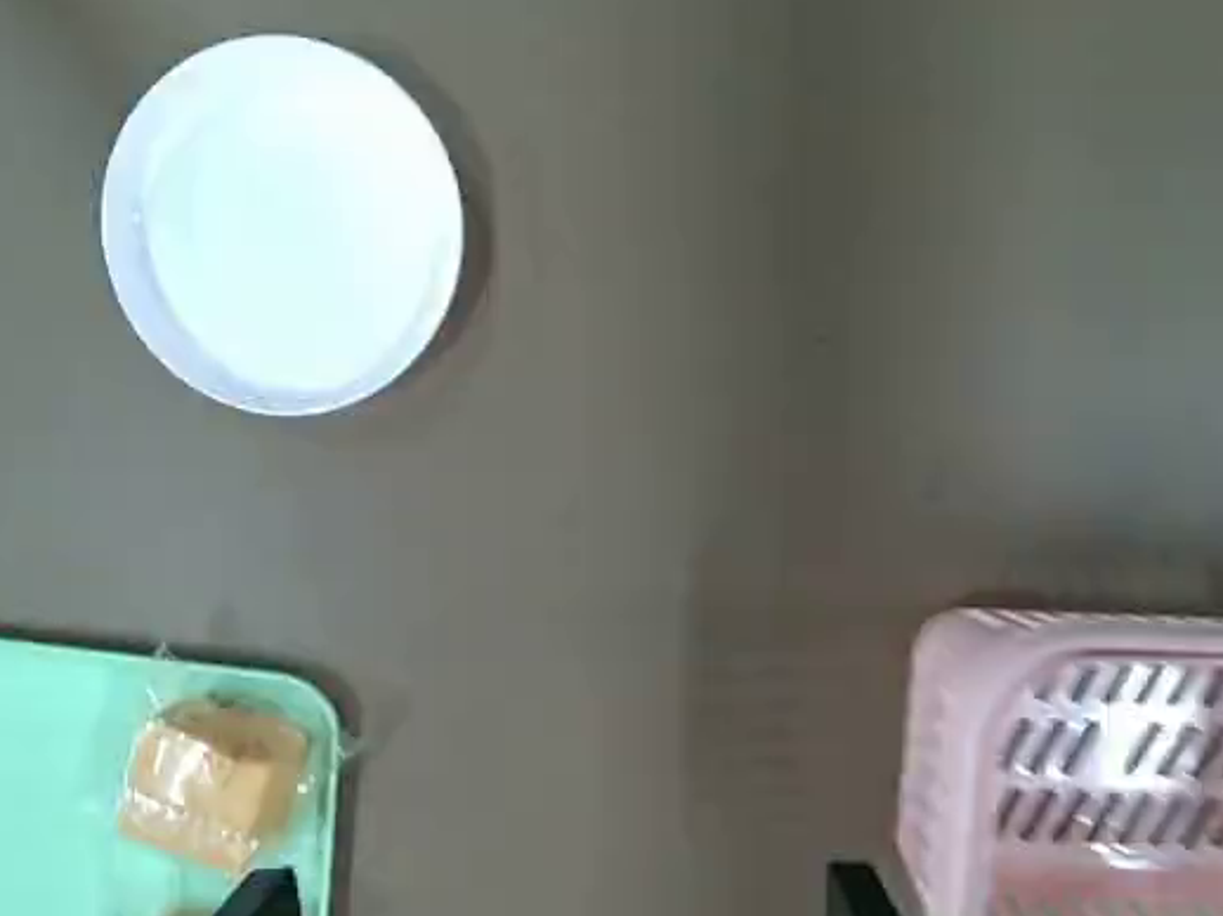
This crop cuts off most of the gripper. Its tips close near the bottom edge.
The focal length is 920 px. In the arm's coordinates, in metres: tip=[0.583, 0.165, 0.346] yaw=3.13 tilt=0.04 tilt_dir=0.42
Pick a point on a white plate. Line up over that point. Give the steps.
White plate: at (279, 216)
Going straight down, the gripper lands at: (628, 569)
Offset right in the image ≈ -0.178 m
Offset up in the image ≈ 0.188 m
Image right, in the arm's axes = (cos(yaw), sin(yaw)) = (cos(3.13), sin(3.13)) = (-1.000, 0.012)
Image up, in the arm's axes = (-sin(yaw), cos(yaw)) = (-0.012, -1.000)
Move = offset right · image right + offset up · image up = -0.178 · (-1.000, 0.012) + 0.188 · (-0.012, -1.000) = (0.176, -0.190) m
New position = tip + move = (0.583, 0.165) + (0.176, -0.190) = (0.759, -0.025) m
Length of the move = √(0.176² + (-0.190)²) = 0.259 m
Lined up to begin with (within 0.02 m)? 0.259 ≥ 0.02, so no
